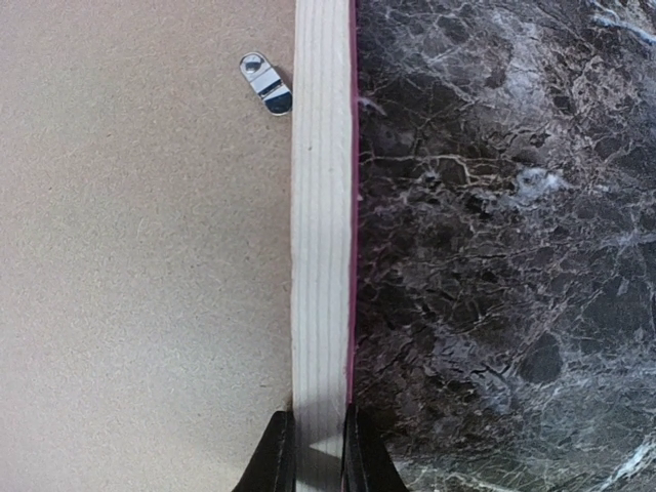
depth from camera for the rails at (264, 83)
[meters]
approximately 0.091 m
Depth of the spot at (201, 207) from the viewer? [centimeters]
approximately 9.9 cm
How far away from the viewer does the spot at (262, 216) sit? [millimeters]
approximately 96 mm
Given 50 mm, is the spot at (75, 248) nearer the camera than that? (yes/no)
no
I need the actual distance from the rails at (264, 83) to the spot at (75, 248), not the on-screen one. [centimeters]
approximately 9.1 cm
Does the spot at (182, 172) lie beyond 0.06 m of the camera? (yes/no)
yes
